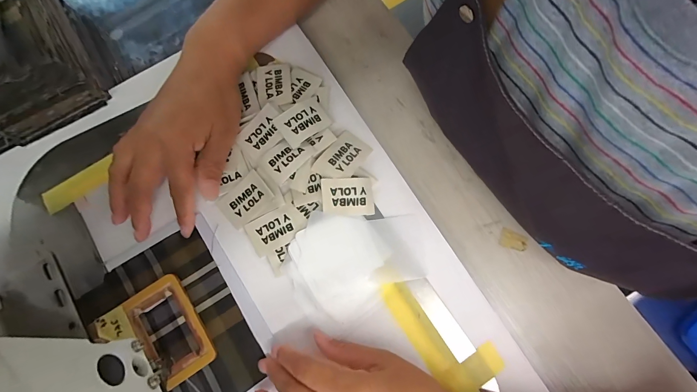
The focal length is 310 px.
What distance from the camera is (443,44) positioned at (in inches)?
9.21

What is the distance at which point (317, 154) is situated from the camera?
29.0 centimetres

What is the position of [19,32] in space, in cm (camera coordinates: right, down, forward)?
(-25.6, -12.8, 24.5)

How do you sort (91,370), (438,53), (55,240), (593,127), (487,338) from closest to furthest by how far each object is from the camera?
(91,370)
(593,127)
(438,53)
(487,338)
(55,240)

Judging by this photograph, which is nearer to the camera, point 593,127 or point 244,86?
point 593,127

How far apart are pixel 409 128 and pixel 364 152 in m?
0.066

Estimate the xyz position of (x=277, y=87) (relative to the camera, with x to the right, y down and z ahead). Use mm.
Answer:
(-70, -107, 310)

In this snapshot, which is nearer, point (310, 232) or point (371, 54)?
point (310, 232)

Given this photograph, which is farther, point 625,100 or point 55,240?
point 55,240

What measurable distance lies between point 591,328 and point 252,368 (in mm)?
312

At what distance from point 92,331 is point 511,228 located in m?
0.381

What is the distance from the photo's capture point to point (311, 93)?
0.310m

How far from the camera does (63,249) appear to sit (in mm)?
298

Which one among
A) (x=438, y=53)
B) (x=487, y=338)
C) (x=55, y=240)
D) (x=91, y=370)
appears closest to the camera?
(x=91, y=370)

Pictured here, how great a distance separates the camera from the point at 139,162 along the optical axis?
263mm

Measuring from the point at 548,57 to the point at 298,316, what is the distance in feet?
0.878

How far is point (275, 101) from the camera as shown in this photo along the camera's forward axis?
305mm

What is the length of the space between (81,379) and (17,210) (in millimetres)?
258

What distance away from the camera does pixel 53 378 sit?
0.466 feet

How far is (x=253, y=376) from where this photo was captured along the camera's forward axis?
0.884ft

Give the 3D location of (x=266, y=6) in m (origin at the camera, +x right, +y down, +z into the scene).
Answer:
(-0.077, -0.180, 0.298)

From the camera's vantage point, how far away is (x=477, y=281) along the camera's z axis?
0.293m

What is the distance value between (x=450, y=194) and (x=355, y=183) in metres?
0.103
